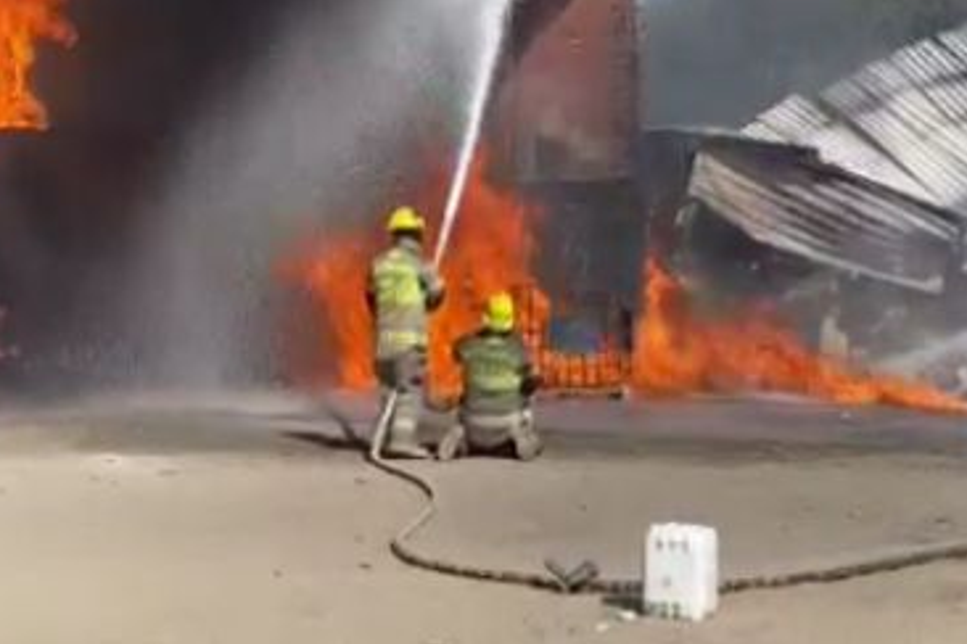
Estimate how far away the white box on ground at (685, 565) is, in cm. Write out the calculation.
Edge pixels: (678, 521), (678, 620)
True size ≈ 37.2 cm
Apparent size = 620 - 521 = 99 px
Focal length ≈ 2070 px
Depth = focal length · true size / apparent size = 2070 · 37.2 / 99 = 777.8 cm
